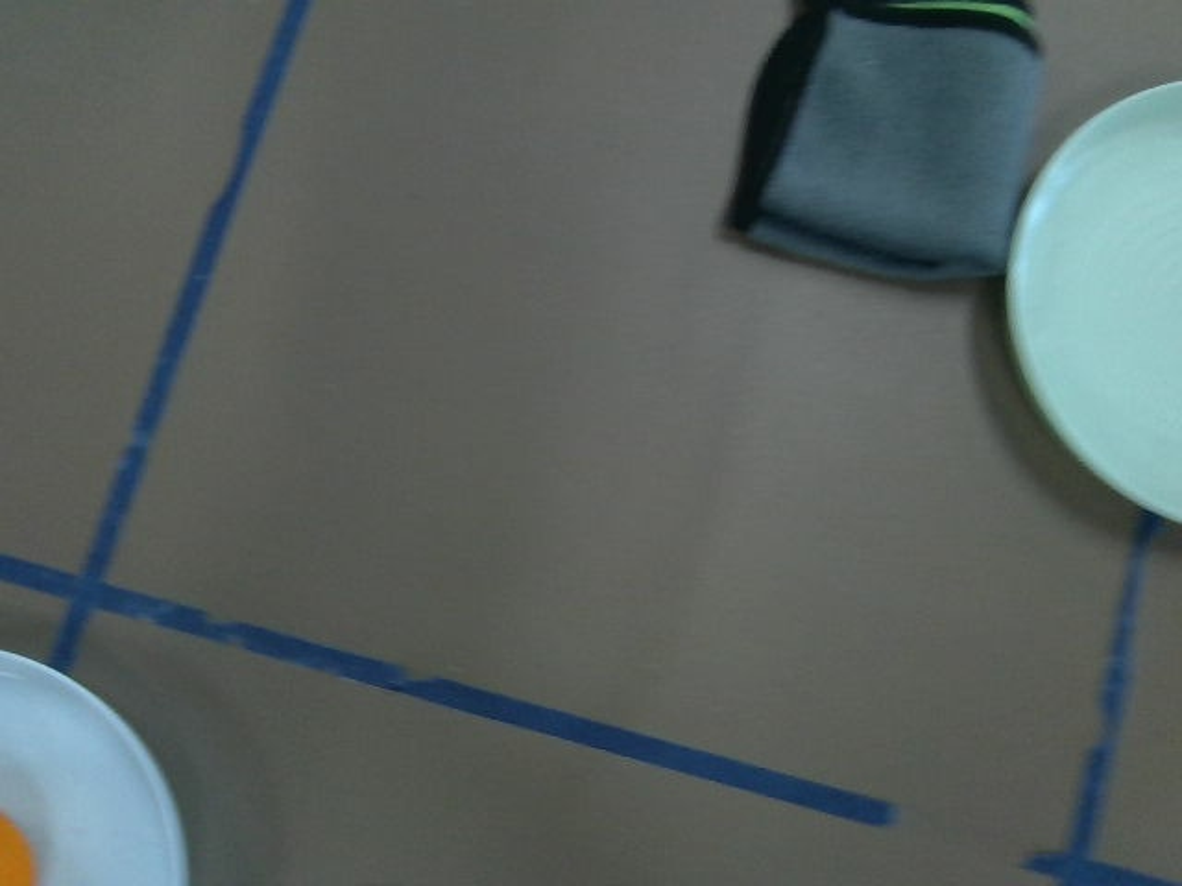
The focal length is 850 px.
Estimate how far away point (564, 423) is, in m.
0.34
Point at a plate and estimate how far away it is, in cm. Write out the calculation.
Location: (1097, 239)
Endpoints: (1095, 119), (1095, 471)
Size in pixels = 471 - 119 = 352 px
Actual size ≈ 14.8 cm
Depth = focal length × actual size / size in pixels = 850 × 14.8 / 352 = 35.7 cm
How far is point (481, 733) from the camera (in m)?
0.33
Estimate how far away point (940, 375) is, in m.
0.35
